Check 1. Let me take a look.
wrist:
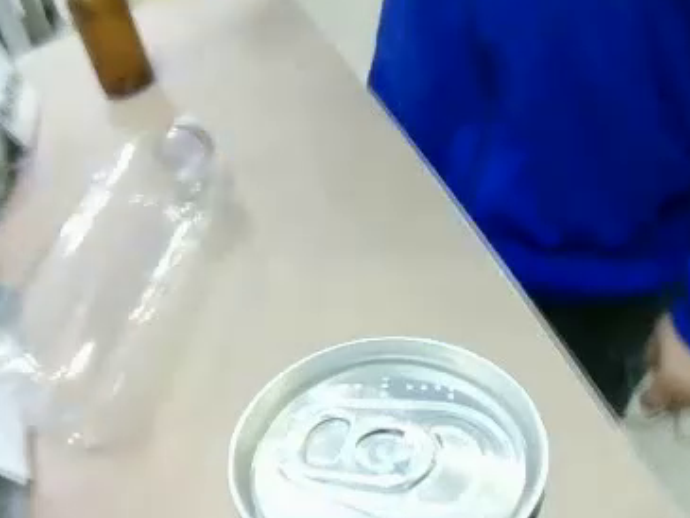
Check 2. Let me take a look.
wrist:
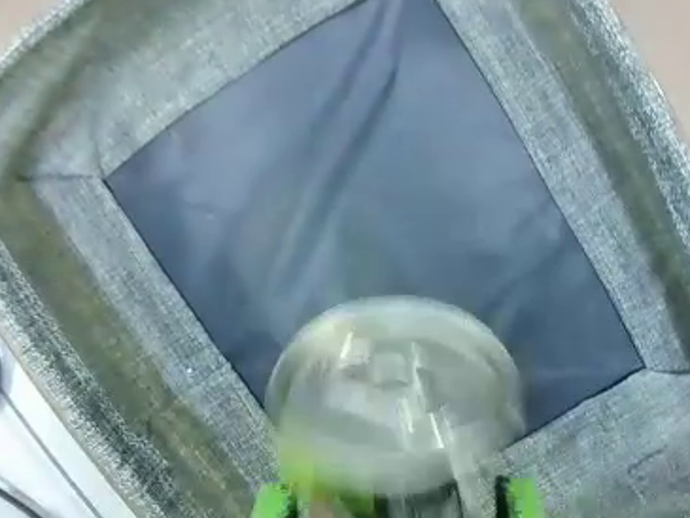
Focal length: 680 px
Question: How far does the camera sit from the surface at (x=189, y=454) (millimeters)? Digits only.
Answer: 278

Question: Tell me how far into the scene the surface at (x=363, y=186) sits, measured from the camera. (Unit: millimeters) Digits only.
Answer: 282

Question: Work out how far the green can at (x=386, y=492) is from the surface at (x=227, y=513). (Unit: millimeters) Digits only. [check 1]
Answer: 237

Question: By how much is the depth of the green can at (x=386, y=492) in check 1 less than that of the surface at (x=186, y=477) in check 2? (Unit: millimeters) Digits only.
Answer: 158

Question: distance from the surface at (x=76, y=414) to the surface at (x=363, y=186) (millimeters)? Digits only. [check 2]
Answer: 145

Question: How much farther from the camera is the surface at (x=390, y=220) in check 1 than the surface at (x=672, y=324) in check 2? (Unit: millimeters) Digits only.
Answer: 162

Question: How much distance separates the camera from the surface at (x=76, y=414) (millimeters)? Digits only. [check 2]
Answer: 226

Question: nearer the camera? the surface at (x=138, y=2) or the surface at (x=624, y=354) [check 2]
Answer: surface at (x=138, y=2)

